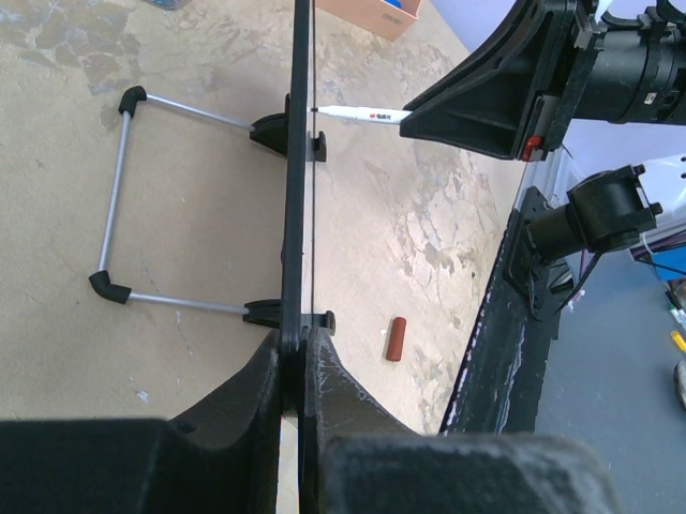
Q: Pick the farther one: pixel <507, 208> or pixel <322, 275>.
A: pixel <507, 208>
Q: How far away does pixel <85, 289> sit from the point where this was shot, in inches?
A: 10.6 inches
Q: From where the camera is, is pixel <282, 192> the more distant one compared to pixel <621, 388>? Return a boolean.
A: false
